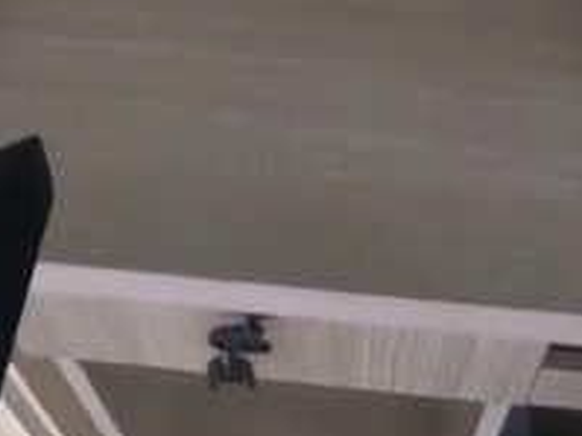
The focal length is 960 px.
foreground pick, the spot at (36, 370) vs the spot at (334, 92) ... the spot at (334, 92)
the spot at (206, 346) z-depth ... 509 mm
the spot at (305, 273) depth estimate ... 429 mm
